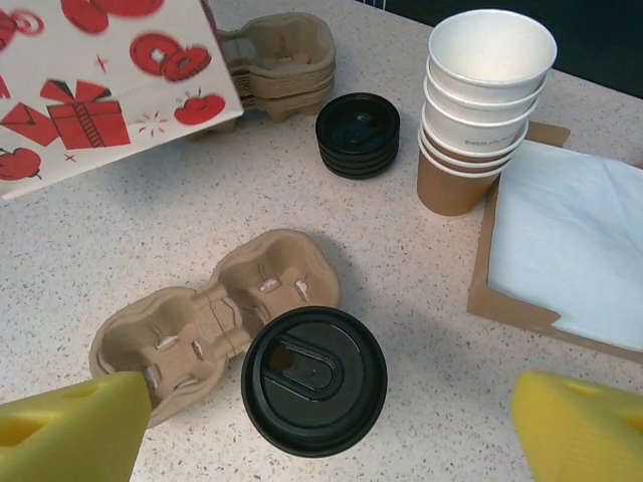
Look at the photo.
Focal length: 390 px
sensor-to-spot at (181, 214) distance: 437 millimetres.
sensor-to-spot at (32, 283) distance: 401 millimetres.
sensor-to-spot at (597, 262) distance: 354 millimetres.
sensor-to-spot at (210, 93) distance: 309 millimetres.
sensor-to-spot at (145, 178) distance: 465 millimetres.
sensor-to-spot at (45, 276) distance: 405 millimetres.
distance the spot at (45, 276) to the spot at (210, 93): 268 millimetres.
estimated depth of the spot at (173, 379): 346 millimetres.
